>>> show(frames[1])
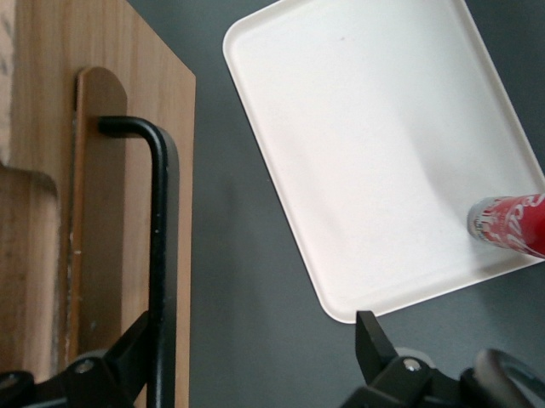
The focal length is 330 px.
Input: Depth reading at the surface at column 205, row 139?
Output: That's 41.4 cm.
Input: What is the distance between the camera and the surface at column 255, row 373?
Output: Roughly 40.2 cm.
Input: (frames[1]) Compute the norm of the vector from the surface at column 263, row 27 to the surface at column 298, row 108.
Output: Close to 11.1 cm.
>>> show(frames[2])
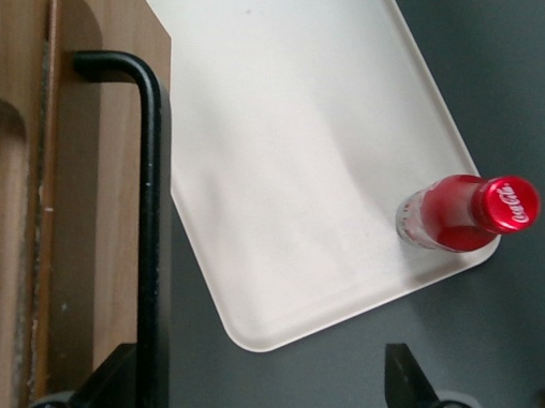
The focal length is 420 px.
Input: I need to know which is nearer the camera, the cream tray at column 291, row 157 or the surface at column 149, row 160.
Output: The surface at column 149, row 160 is the nearer one.
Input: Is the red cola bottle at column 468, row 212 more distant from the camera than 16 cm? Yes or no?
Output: Yes
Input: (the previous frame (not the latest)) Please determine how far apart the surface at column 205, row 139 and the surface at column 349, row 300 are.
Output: Estimated: 26.4 cm.
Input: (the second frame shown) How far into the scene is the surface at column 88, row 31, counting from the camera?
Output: It's about 15.9 cm away.
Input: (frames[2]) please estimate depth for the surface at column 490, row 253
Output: 36.8 cm from the camera.
